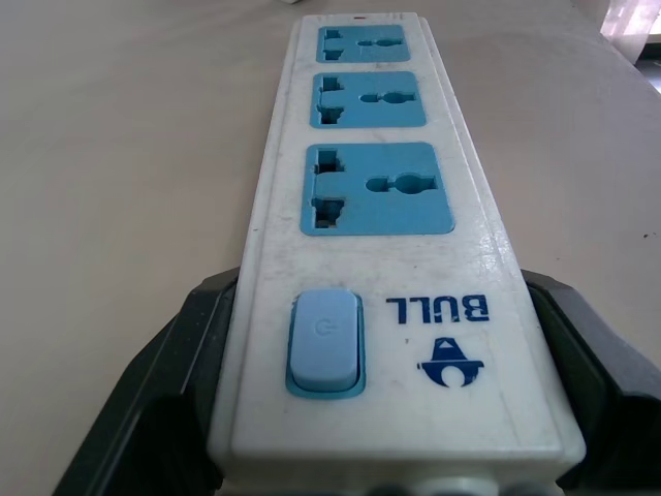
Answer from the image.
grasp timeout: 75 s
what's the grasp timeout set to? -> The grasp timeout is 75 s.
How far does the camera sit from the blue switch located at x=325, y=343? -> 6.5 centimetres.
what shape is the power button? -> rounded rectangle
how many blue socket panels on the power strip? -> three
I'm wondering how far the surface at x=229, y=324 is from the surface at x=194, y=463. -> 2.3 centimetres.
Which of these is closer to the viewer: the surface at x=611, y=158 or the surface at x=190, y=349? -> The surface at x=190, y=349.
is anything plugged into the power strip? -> no, nothing plugged in
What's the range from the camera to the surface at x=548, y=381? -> 6.4 centimetres.
